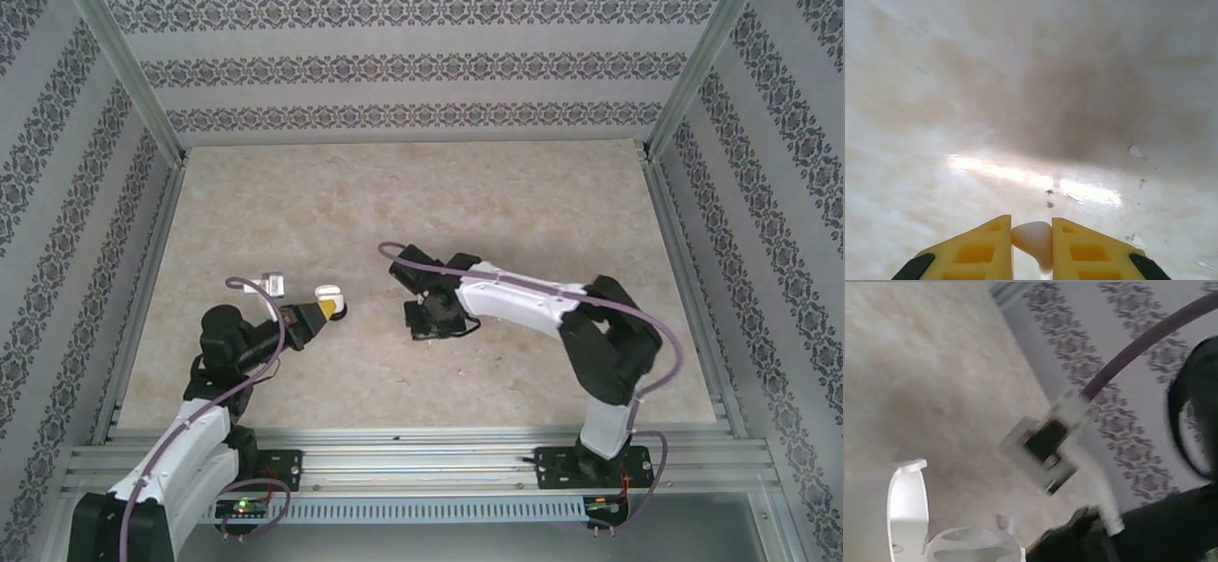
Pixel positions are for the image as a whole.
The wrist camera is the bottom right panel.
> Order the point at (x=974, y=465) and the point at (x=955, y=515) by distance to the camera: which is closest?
Should be the point at (x=955, y=515).
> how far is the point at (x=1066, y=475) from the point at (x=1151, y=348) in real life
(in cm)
Roughly 65.6 cm in a straight line.
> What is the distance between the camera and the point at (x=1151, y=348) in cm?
Looks like 85.2 cm.
